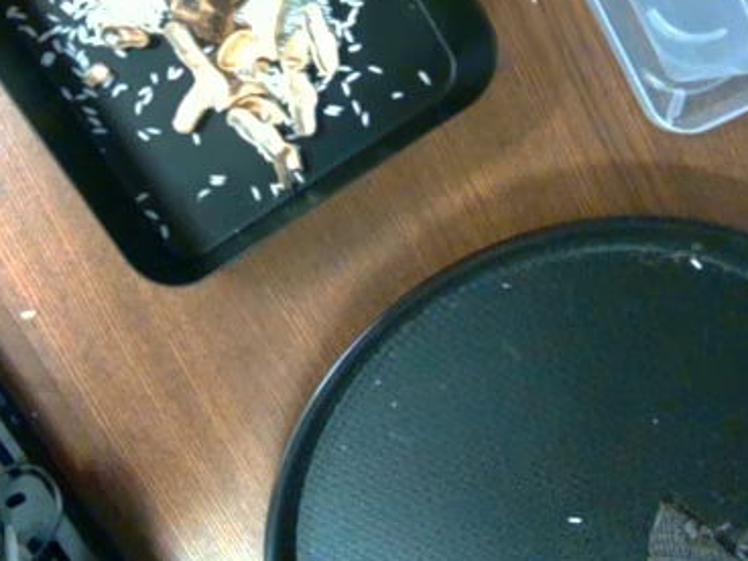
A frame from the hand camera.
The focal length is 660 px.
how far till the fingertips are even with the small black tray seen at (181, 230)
Around 24.1 centimeters to go.

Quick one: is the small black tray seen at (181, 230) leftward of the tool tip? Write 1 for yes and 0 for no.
1

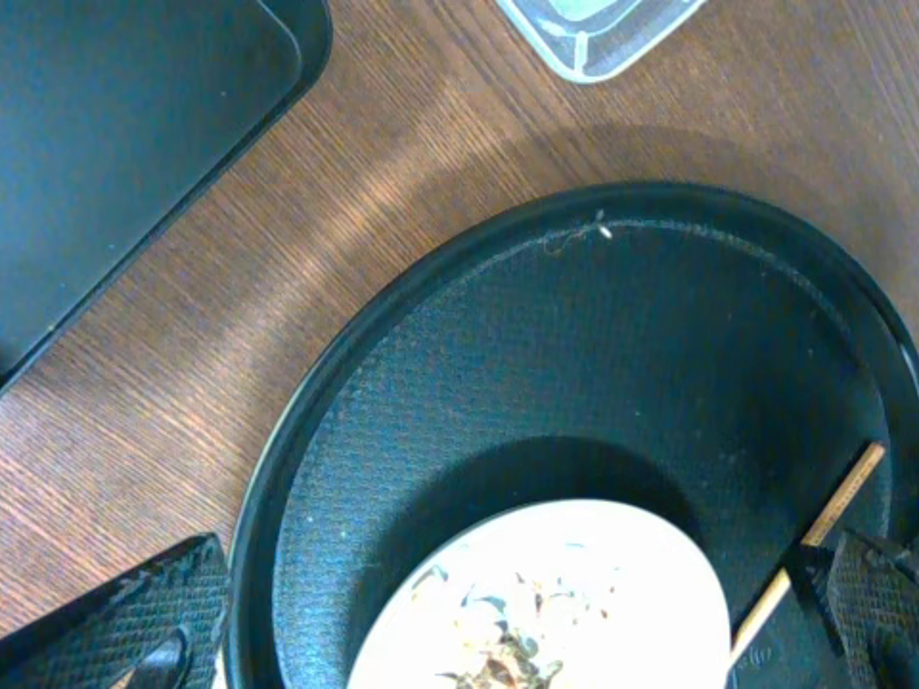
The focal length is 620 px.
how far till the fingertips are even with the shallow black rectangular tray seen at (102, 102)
Around 15.2 centimeters to go.

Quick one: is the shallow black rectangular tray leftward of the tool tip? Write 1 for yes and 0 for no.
1

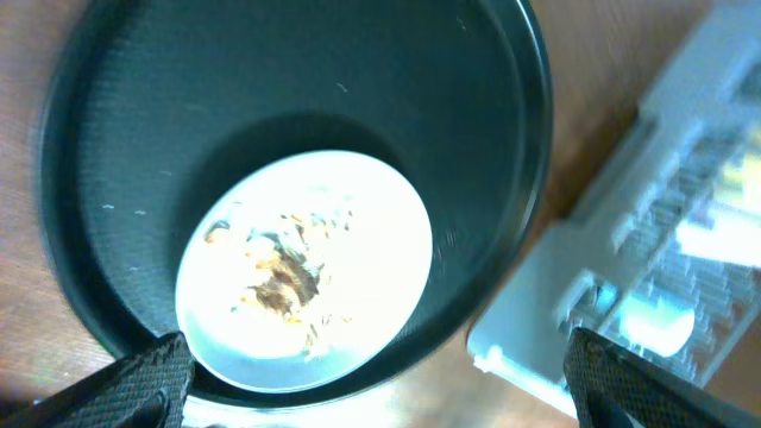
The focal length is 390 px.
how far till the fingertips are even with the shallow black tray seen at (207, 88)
Around 15.1 centimeters to go.

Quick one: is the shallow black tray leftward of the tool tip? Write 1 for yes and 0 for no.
1

